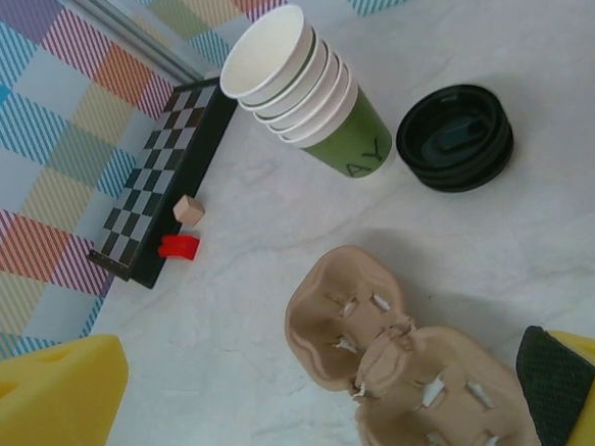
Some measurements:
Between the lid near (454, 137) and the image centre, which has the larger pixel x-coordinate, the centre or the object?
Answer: The object.
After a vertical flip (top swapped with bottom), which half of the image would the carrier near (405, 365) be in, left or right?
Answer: Right.
